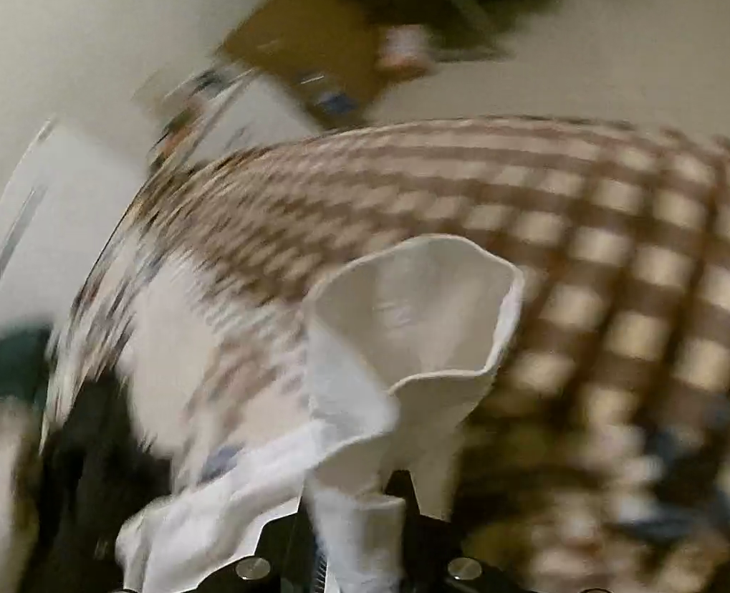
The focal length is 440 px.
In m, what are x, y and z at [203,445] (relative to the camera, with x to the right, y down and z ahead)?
(-0.104, 0.092, 0.256)

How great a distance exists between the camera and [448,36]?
155.4 centimetres

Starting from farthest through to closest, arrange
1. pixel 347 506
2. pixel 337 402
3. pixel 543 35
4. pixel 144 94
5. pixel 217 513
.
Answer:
pixel 144 94 → pixel 543 35 → pixel 217 513 → pixel 337 402 → pixel 347 506

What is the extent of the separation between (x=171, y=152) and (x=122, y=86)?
18.86 inches

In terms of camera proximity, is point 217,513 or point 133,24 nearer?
point 217,513

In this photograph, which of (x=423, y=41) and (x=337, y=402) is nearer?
(x=337, y=402)

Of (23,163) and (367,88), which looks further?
(367,88)

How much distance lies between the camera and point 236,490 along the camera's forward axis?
201 mm

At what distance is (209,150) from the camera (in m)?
1.394

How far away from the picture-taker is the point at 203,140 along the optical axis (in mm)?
1374

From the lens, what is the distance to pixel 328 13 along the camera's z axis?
4.871 ft

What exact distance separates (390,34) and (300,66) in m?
0.436

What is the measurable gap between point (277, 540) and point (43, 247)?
5.608 feet

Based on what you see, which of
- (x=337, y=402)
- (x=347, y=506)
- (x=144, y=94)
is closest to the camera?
(x=347, y=506)

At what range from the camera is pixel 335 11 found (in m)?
1.499

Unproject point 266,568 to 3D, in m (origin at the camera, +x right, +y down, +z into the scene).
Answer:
(-0.021, 0.056, 0.077)

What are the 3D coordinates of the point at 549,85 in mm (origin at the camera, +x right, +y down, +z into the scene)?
(497, -599, 1035)

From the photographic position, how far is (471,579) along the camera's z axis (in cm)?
7.2

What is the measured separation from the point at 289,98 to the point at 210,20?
0.629 metres

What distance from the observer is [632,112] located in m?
0.809

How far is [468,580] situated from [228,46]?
1911 millimetres

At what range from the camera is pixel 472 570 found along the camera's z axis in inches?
2.92

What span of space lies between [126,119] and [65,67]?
0.370 metres
